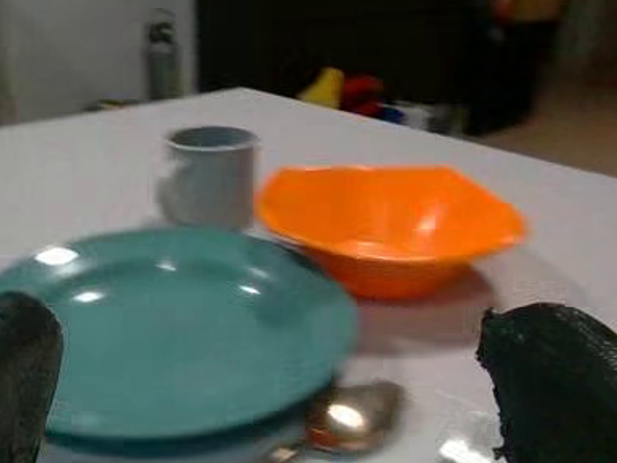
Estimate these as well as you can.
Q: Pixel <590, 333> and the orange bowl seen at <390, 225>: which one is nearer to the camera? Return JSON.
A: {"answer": "pixel <590, 333>"}
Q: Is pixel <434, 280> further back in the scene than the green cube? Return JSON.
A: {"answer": null}
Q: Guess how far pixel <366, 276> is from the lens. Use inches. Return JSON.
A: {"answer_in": 16.8}
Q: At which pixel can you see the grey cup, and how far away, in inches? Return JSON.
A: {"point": [208, 173], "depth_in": 20.4}
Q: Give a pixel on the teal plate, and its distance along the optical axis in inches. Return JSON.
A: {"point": [171, 327], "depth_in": 16.2}
